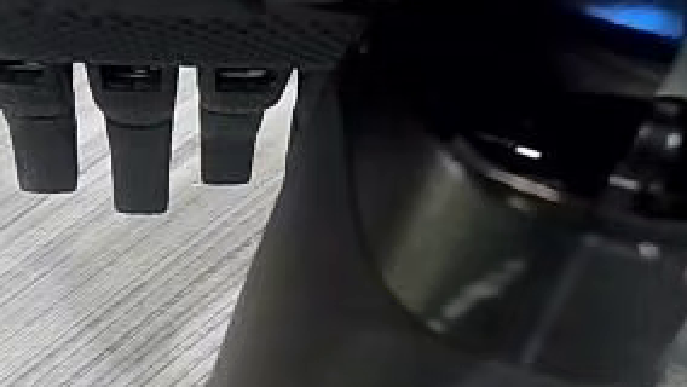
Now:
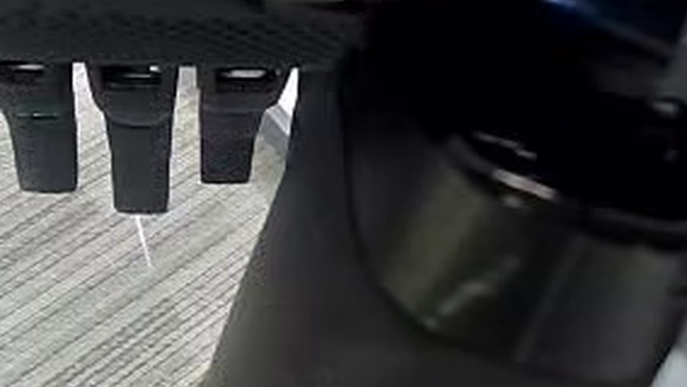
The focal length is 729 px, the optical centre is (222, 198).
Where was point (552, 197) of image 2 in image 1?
on the gripper
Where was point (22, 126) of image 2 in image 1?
on the gripper
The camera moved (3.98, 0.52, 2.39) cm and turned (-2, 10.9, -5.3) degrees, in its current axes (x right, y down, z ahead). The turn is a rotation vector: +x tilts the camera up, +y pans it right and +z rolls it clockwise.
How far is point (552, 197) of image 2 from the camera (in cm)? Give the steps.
Same point in image 1: it moves with the camera, so can't triangulate
Depth ≈ 5.0 cm
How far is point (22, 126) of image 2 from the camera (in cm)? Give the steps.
Same point in image 1: it moves with the camera, so can't triangulate
Depth ≈ 14.0 cm
